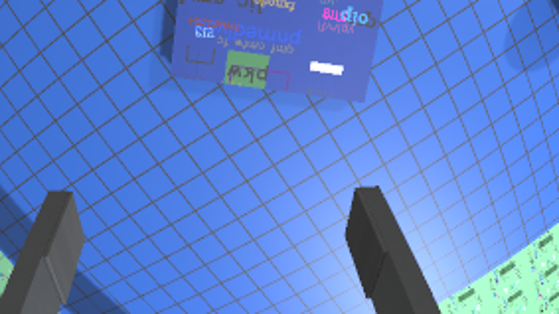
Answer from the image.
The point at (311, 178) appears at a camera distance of 38.0cm.
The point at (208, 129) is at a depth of 35.4cm.
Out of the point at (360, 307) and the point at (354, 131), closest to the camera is the point at (354, 131).
